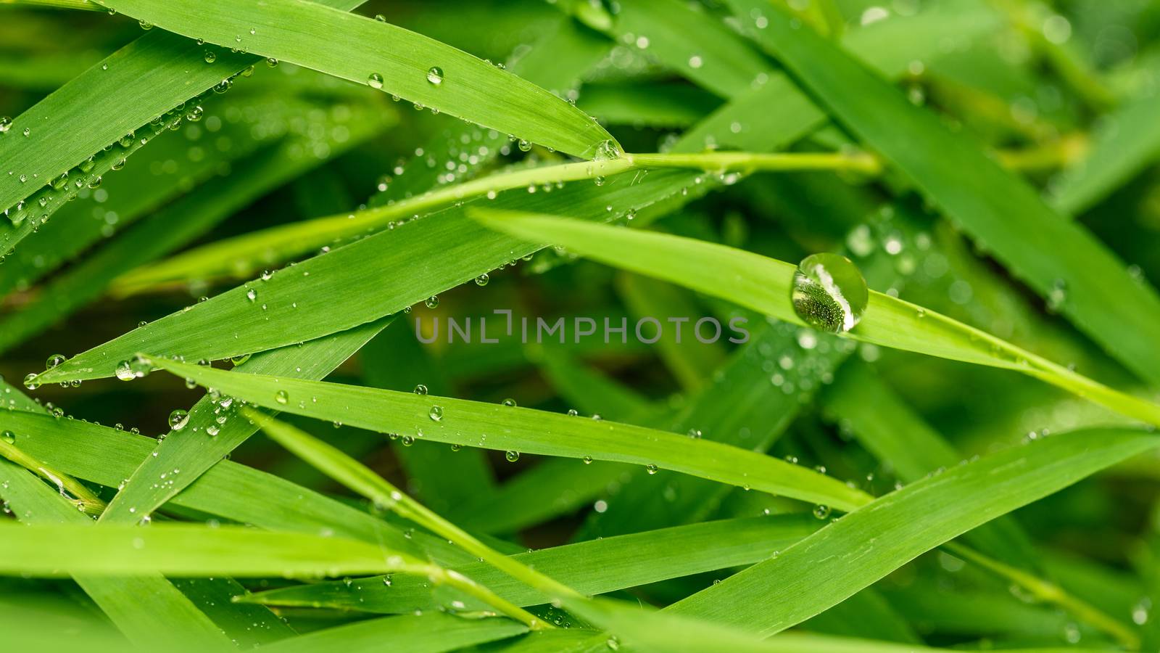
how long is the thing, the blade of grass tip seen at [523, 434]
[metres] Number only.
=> 0.044
